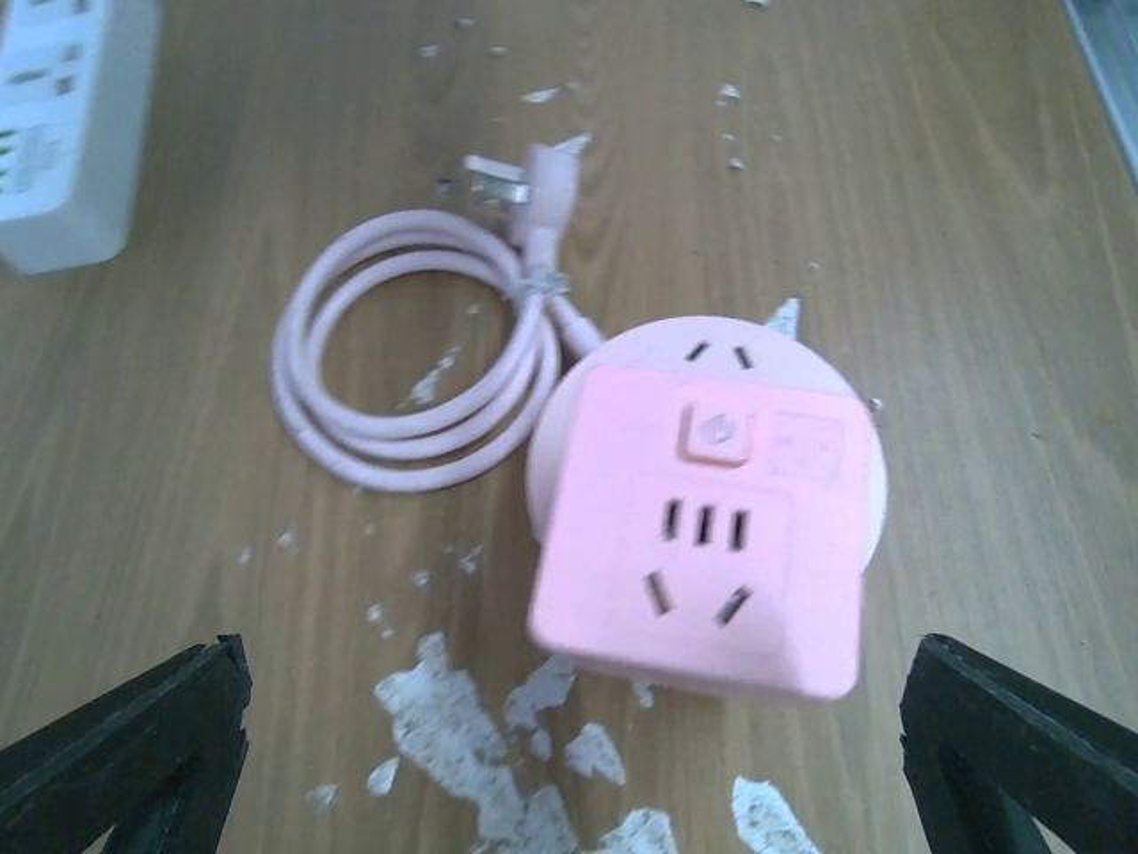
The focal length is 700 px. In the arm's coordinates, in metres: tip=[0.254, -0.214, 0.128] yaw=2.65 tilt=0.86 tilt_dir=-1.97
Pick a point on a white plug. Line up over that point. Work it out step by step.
White plug: pixel (77, 57)
Where the gripper would land: (617, 712)
Gap right in the picture ≈ -0.218 m
Gap up in the picture ≈ 0.260 m
Picture right, in the arm's axes = (cos(yaw), sin(yaw)) = (cos(2.65), sin(2.65)) = (-0.882, 0.472)
Picture up, in the arm's axes = (-sin(yaw), cos(yaw)) = (-0.472, -0.882)
Move = gap right · picture right + gap up · picture up = -0.218 · (-0.882, 0.472) + 0.260 · (-0.472, -0.882) = (0.070, -0.332) m
Target = tip + move = (0.254, -0.214) + (0.070, -0.332) = (0.324, -0.546) m
Distance to move = √(0.070² + (-0.332)²) = 0.339 m
Lined up before moving (within 0.02 m)? 0.339 ≥ 0.02, so no
